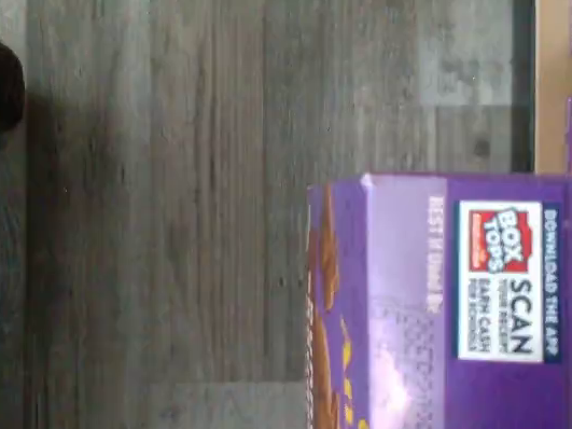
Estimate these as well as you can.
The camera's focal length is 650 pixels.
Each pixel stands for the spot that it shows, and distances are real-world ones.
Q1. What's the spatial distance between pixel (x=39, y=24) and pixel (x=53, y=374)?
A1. 314 millimetres

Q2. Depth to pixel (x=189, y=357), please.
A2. 579 millimetres

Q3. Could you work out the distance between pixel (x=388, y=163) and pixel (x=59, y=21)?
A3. 323 millimetres

